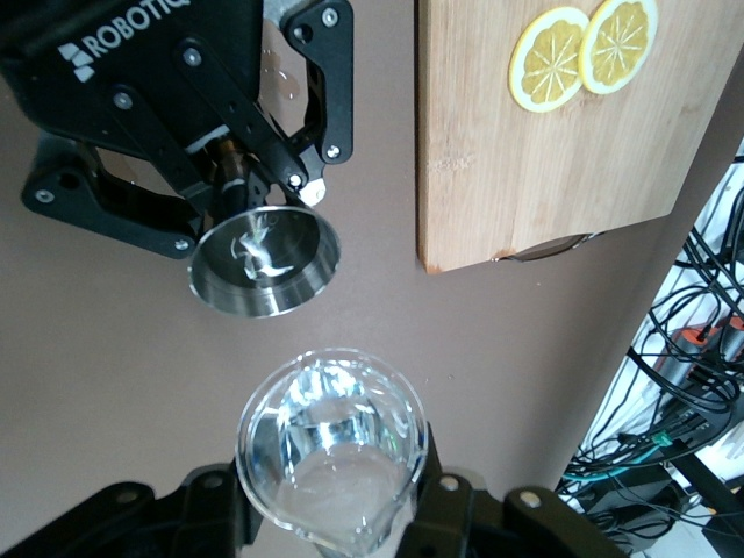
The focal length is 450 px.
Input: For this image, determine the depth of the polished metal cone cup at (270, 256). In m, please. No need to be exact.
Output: Estimated at 0.15 m.
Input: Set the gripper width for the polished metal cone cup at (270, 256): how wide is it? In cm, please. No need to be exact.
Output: About 5 cm.
